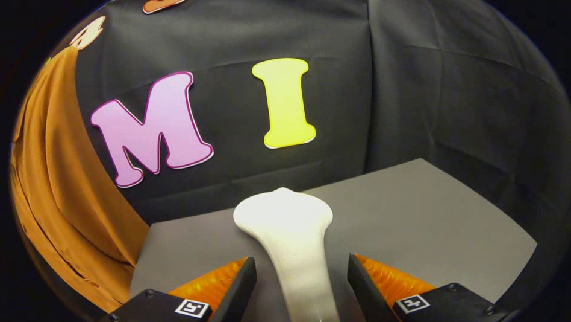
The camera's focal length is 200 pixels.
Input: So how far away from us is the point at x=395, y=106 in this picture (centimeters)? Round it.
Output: 64 cm
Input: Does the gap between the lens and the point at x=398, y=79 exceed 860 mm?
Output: no
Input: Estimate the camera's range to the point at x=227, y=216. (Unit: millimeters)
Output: 237 mm
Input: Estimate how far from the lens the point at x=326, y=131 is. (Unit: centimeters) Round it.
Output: 69 cm
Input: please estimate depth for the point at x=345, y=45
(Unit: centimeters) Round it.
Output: 57 cm
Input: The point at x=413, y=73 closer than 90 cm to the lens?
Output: yes
